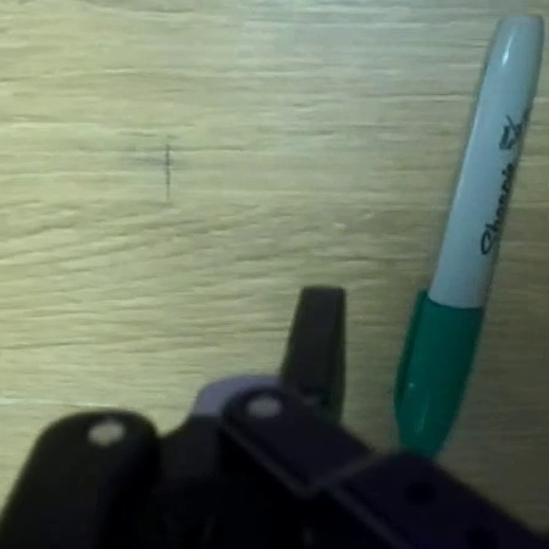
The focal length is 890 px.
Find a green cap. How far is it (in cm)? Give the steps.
Position in the image: (443, 330)
Opposite edges: (399, 366), (465, 385)
Size in the image = √((465 - 399)² + (385 - 366)²) = 69 px
Actual size ≈ 2.1 cm
Distance from the camera = focal length × actual size / size in the image = 890 × 2.1 / 69 = 27.1 cm
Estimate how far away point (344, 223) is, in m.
0.28
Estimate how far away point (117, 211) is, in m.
0.28
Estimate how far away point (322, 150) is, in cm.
27.6
